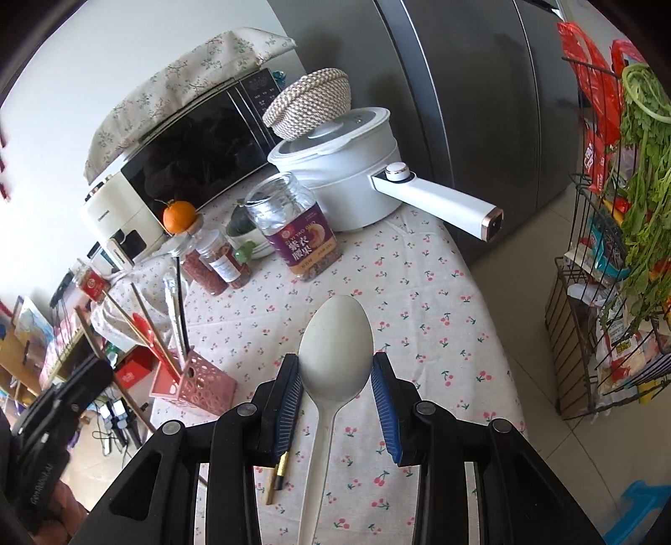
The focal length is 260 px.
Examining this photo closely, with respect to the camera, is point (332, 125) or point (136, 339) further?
point (136, 339)

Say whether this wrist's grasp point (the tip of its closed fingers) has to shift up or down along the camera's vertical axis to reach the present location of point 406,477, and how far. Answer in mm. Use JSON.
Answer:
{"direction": "down", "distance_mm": 141}

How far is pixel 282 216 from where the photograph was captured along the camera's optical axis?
0.35 metres

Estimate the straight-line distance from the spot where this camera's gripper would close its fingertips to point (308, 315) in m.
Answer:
0.26

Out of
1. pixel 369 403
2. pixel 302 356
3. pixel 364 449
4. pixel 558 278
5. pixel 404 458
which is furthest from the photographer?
pixel 558 278

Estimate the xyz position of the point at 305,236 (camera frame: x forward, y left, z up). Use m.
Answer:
(0.381, 0.049, 0.088)

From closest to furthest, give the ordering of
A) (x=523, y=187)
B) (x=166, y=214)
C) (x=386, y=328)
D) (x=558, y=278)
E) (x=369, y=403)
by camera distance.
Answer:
(x=369, y=403)
(x=386, y=328)
(x=558, y=278)
(x=166, y=214)
(x=523, y=187)

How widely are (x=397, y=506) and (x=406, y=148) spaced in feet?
2.12

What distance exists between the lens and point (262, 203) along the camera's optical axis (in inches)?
13.15

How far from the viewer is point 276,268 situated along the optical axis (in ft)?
1.60

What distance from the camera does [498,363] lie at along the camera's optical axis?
23.4 cm

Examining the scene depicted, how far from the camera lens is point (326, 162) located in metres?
0.34

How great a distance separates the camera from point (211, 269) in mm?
474

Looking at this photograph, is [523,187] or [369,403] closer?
[369,403]

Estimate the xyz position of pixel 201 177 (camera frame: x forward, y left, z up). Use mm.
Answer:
(538, 344, 295)

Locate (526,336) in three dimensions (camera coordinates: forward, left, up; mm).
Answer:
(502, -459, -100)

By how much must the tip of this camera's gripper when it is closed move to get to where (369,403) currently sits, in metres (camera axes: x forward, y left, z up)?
(0.140, -0.034, -0.084)

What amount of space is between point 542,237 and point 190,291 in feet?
3.44

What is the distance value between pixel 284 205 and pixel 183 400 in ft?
0.95

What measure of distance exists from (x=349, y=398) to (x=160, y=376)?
0.32 m

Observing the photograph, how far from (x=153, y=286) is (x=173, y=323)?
52.7 centimetres

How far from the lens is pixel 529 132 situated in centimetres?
43.5

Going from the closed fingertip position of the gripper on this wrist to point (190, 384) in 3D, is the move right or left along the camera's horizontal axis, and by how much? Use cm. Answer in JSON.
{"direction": "left", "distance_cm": 18.6}

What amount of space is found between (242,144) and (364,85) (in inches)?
12.95

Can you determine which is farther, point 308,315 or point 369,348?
point 308,315

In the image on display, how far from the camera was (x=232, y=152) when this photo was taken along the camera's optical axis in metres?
0.53

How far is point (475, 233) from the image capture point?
0.26 m
